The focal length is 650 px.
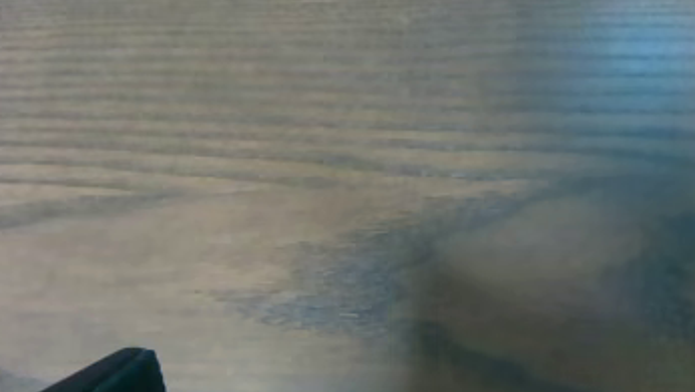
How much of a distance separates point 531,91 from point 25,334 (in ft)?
0.602

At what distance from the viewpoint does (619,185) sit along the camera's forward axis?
195mm

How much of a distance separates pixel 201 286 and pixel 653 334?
0.460 ft

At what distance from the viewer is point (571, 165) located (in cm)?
20.1

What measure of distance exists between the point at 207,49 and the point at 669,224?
177 mm

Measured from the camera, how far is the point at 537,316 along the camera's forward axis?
0.189 m

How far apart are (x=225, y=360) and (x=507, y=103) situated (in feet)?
0.397

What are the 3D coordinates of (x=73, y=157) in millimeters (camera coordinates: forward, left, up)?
(252, 97, 14)

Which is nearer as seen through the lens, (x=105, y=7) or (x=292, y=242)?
(x=292, y=242)

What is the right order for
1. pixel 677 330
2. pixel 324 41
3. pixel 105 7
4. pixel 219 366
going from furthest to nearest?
pixel 105 7 > pixel 324 41 > pixel 219 366 > pixel 677 330

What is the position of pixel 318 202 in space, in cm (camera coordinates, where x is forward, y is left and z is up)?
(22.1, 0.9, -0.2)

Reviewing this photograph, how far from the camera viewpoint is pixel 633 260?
18.6 centimetres

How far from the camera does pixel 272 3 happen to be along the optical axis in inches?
10.05

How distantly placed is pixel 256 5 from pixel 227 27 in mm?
14

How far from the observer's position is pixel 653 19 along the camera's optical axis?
0.211 meters

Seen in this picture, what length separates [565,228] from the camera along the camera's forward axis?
196 mm

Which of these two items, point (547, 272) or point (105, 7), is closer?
point (547, 272)

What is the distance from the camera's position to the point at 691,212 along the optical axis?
0.186 metres

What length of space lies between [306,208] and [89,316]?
77mm

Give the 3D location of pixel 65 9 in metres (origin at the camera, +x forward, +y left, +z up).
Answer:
(0.281, 0.113, 0.076)

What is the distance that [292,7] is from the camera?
25.2cm

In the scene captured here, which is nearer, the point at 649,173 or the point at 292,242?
the point at 649,173

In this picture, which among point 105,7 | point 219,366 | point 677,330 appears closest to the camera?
point 677,330
